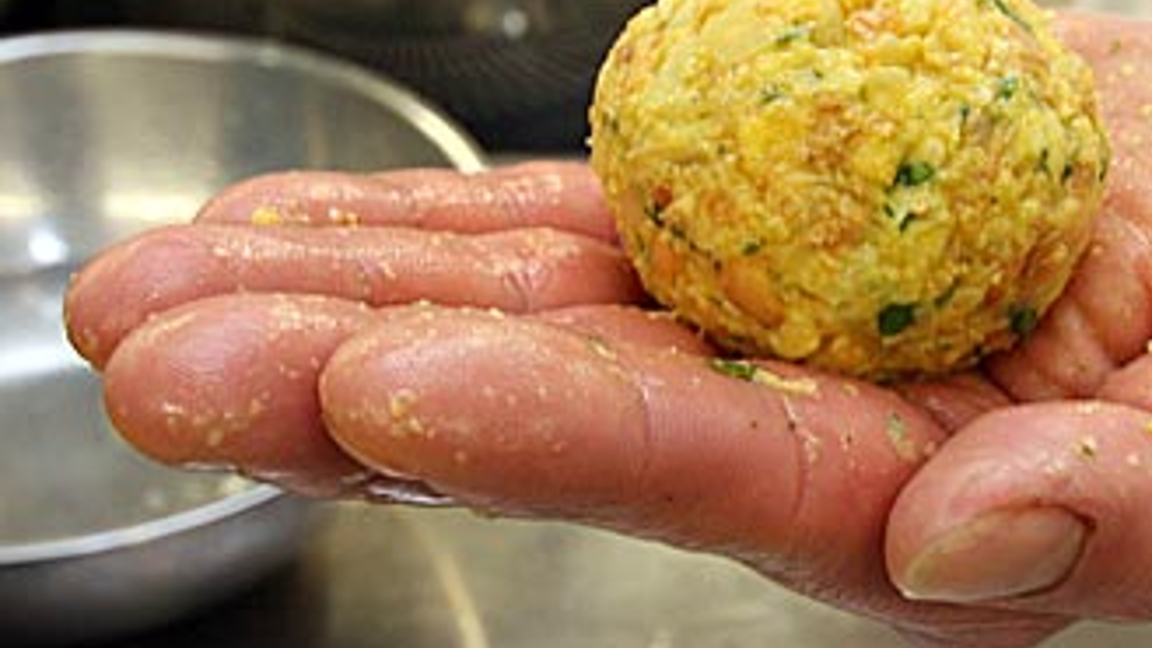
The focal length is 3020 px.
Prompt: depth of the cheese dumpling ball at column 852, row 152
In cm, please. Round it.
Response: 39

